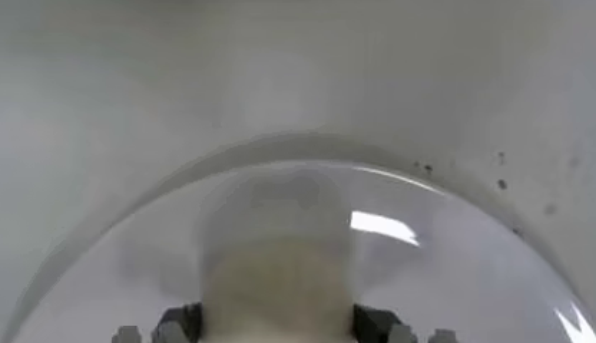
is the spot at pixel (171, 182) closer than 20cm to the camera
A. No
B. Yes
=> A
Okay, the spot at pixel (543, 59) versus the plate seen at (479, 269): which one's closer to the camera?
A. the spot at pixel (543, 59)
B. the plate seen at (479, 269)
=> B
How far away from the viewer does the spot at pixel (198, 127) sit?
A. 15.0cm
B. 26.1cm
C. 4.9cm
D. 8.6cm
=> B
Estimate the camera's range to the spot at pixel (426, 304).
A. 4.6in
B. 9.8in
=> B
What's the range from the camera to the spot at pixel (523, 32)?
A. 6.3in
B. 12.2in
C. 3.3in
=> B
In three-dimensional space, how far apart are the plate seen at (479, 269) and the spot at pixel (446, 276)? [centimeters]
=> 1.7cm.
